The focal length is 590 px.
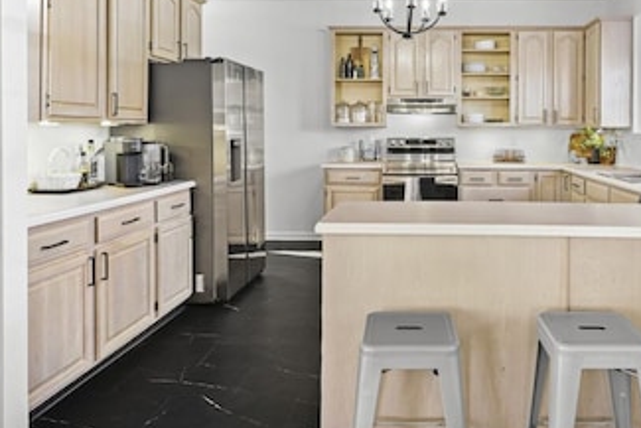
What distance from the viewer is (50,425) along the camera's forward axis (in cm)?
280

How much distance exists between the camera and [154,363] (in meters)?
3.43

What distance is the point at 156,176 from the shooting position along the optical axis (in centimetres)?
408

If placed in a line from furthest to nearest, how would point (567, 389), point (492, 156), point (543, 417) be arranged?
1. point (492, 156)
2. point (543, 417)
3. point (567, 389)

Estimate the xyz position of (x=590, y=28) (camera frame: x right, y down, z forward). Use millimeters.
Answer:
(2633, -1799, 5262)

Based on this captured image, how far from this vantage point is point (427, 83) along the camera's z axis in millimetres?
5778

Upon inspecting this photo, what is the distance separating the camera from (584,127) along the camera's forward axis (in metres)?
5.70

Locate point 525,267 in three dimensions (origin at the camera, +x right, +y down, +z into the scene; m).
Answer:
(0.76, 0.19, 2.11)

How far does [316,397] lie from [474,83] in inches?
159

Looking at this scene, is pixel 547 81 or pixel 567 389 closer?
pixel 567 389

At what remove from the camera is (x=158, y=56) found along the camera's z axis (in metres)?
4.32

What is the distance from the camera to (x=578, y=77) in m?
5.53

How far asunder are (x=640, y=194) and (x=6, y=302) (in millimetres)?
3277

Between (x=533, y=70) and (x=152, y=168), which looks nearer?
(x=152, y=168)

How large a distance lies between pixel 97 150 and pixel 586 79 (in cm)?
436

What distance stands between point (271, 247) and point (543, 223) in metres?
4.32

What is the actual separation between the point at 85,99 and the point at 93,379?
150 cm

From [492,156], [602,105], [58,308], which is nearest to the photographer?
[58,308]

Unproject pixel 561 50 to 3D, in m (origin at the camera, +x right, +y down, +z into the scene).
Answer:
(2.44, -1.65, 5.53)

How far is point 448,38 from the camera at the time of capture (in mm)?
5716

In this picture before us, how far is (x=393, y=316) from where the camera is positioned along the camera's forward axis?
2.02 meters

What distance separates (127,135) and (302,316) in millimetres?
1779
